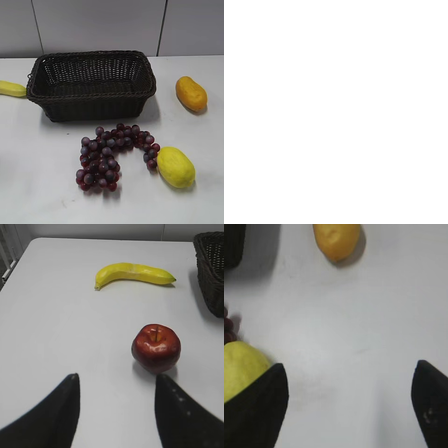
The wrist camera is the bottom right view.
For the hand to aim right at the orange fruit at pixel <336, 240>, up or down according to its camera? Up
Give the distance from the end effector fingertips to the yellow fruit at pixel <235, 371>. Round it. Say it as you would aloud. Eighteen centimetres
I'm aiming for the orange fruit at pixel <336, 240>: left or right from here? Left
